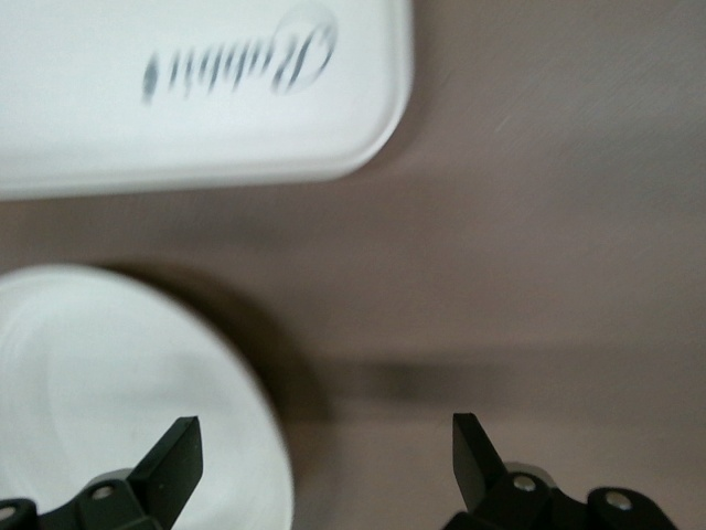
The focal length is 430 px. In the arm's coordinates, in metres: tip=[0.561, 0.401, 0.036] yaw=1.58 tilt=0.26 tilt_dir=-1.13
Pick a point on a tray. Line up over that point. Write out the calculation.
Tray: at (199, 101)
Spot straight below the gripper: (350, 377)
Offset right in the picture ≈ -0.061 m
Offset up in the picture ≈ 0.124 m
Picture right, in the arm's axes = (cos(yaw), sin(yaw)) = (cos(1.58), sin(1.58)) = (-0.009, 1.000)
Picture up, in the arm's axes = (-sin(yaw), cos(yaw)) = (-1.000, -0.009)
Move = offset right × picture right + offset up × picture up = -0.061 × (-0.009, 1.000) + 0.124 × (-1.000, -0.009) = (-0.123, -0.062) m
Goal = tip + move = (0.561, 0.401) + (-0.123, -0.062) = (0.438, 0.339) m
Distance to move = √((-0.123)² + (-0.062)²) = 0.138 m
Lined up to begin with (within 0.02 m)? 0.138 ≥ 0.02, so no
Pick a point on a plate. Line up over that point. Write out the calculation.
Plate: at (109, 399)
Spot straight below the gripper: (350, 377)
Offset right in the picture ≈ -0.134 m
Offset up in the picture ≈ -0.025 m
Picture right, in the arm's axes = (cos(yaw), sin(yaw)) = (cos(1.58), sin(1.58)) = (-0.009, 1.000)
Picture up, in the arm's axes = (-sin(yaw), cos(yaw)) = (-1.000, -0.009)
Move = offset right × picture right + offset up × picture up = -0.134 × (-0.009, 1.000) + (-0.025) × (-1.000, -0.009) = (0.026, -0.134) m
Goal = tip + move = (0.561, 0.401) + (0.026, -0.134) = (0.587, 0.267) m
Distance to move = √(0.026² + (-0.134)²) = 0.136 m
Lined up to begin with (within 0.02 m)? 0.136 ≥ 0.02, so no
